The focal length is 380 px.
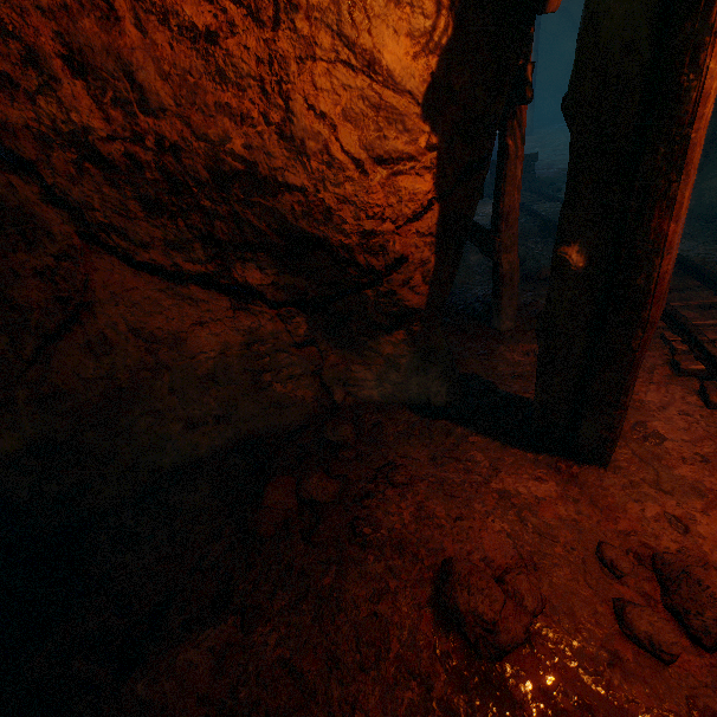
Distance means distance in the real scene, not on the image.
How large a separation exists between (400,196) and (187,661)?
110 inches

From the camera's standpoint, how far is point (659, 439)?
8.70 feet

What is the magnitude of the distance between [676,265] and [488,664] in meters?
5.03

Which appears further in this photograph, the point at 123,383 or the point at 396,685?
the point at 123,383

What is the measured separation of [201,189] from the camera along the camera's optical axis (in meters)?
2.10

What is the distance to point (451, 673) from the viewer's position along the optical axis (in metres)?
1.75

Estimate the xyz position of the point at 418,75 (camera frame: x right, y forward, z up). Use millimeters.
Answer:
(300, 1894, 1430)

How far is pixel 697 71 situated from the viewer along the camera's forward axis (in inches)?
56.6

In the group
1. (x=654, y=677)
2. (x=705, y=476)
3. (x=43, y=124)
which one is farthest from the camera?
(x=705, y=476)

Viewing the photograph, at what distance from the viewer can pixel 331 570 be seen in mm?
2167

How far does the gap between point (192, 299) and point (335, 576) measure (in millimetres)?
1984

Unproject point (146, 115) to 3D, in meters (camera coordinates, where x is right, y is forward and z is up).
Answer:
(-1.06, 1.86, 1.22)

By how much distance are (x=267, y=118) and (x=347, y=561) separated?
242cm

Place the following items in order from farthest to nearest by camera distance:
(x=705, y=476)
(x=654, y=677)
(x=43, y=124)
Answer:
(x=705, y=476) > (x=43, y=124) > (x=654, y=677)

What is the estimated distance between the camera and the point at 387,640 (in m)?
1.87

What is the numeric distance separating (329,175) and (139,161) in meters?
1.01

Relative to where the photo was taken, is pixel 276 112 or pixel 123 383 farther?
pixel 123 383

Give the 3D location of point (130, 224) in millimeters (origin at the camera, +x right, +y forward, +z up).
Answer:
(-1352, 2216, 797)

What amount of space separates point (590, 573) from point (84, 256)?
343cm

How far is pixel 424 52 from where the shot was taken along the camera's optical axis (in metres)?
1.85

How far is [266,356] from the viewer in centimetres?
297

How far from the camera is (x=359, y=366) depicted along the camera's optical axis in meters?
3.37

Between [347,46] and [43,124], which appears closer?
[347,46]
